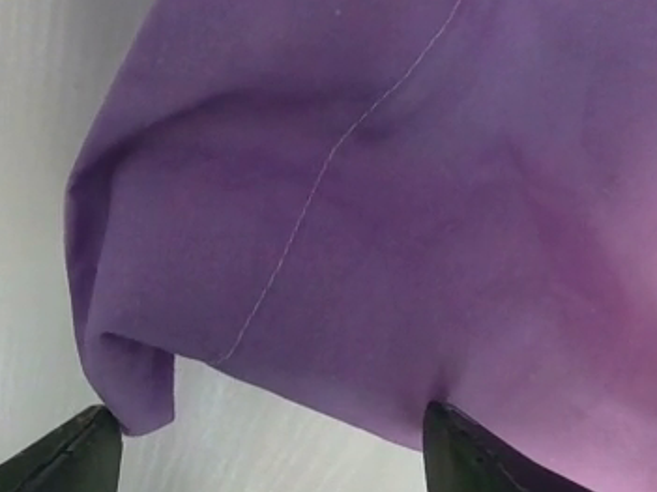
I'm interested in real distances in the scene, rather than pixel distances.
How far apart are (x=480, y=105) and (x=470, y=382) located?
57mm

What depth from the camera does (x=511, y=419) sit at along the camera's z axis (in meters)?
0.162

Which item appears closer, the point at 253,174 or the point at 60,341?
the point at 253,174

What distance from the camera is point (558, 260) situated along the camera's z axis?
0.525ft

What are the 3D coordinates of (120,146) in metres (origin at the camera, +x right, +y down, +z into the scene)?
(-0.040, -0.019, 0.140)

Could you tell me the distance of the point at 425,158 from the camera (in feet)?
0.496

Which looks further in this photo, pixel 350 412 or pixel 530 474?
pixel 350 412

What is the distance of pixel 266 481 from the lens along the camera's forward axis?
22.7 centimetres

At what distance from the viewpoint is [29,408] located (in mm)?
214

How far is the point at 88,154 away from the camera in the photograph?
0.139 metres

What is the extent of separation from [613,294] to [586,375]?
0.018 meters

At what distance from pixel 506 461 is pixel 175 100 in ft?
0.281

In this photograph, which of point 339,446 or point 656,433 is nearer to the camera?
point 656,433

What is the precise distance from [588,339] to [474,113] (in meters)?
0.056

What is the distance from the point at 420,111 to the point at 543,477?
2.98 inches

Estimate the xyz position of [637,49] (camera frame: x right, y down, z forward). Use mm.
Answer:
(57, -36, 145)

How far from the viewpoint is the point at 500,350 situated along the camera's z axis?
0.520 ft

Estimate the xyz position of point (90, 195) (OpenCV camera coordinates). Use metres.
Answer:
(-0.047, -0.010, 0.143)

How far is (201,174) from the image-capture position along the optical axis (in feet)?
0.467

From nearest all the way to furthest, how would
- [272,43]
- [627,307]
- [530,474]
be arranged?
[530,474], [272,43], [627,307]

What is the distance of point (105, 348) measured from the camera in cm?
14.1

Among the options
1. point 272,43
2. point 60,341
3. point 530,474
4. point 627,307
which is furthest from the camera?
point 60,341

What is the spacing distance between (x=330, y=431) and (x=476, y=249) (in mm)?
84
